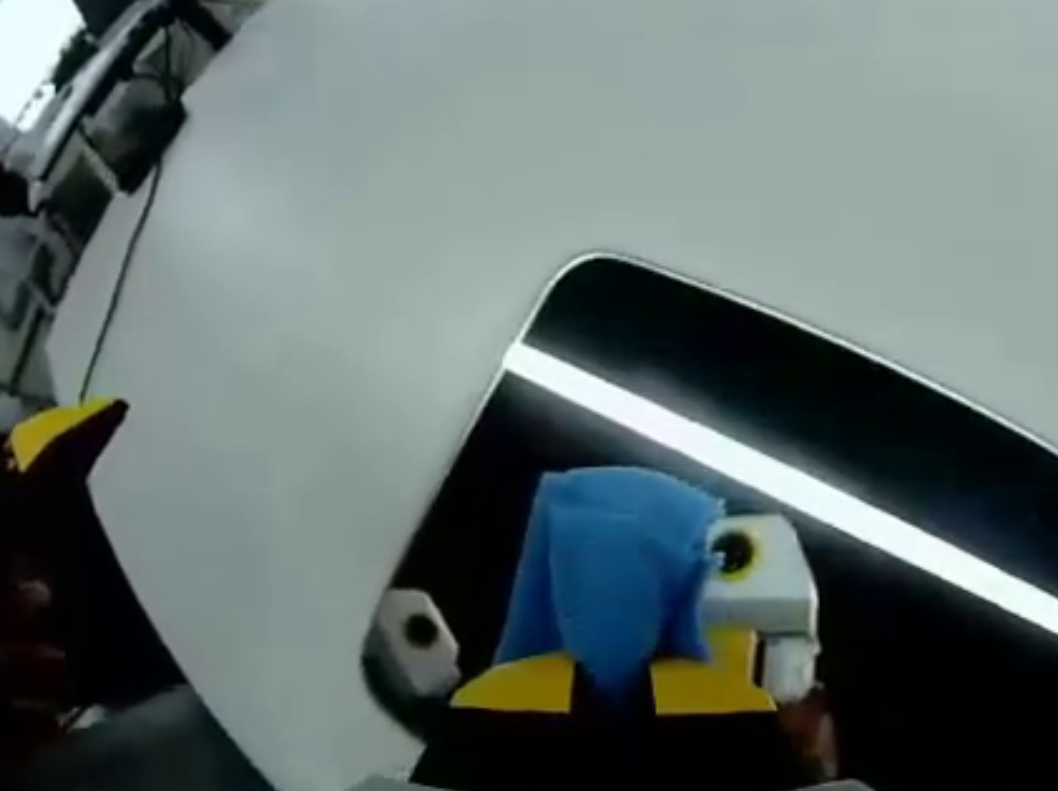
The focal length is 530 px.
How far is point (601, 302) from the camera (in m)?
0.16
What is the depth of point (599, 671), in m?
0.10
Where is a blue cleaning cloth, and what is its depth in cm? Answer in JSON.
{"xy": [614, 563], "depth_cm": 10.5}
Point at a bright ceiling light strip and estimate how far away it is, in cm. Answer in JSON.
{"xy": [853, 518], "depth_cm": 12.3}
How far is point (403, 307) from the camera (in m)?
0.18
